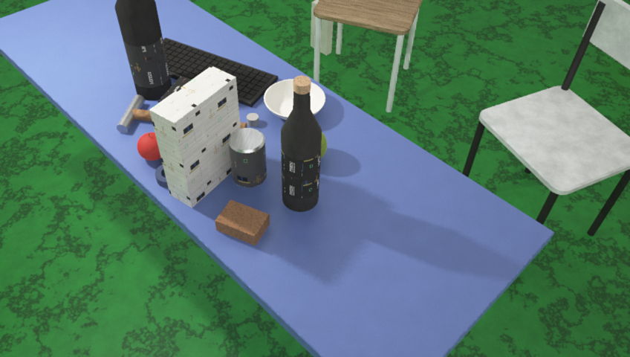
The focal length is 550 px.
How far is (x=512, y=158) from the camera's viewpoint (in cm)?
251.6

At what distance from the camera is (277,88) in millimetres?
1364

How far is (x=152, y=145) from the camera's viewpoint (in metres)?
1.179

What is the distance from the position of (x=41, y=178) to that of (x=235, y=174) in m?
1.558

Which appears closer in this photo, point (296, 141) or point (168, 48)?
point (296, 141)

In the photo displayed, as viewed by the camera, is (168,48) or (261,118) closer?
(261,118)

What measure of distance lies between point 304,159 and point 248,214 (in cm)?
16.4

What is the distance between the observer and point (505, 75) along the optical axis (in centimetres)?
294.8

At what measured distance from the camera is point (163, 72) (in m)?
1.323

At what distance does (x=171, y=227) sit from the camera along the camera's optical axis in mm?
2187

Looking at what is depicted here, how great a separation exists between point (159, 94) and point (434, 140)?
5.074 feet

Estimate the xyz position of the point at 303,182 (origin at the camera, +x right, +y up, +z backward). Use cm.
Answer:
(-2.2, -0.8, -106.7)

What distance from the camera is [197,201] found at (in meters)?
1.136

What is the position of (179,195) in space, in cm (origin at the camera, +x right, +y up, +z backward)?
(-27.7, -3.6, -112.8)

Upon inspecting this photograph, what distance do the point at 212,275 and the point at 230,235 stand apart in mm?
1014

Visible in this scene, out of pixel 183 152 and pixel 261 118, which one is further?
pixel 261 118

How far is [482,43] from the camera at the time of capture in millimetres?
3151

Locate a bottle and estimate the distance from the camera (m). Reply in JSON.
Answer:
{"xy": [301, 151], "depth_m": 1.006}

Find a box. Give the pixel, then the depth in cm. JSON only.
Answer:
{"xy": [242, 222], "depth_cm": 106.8}
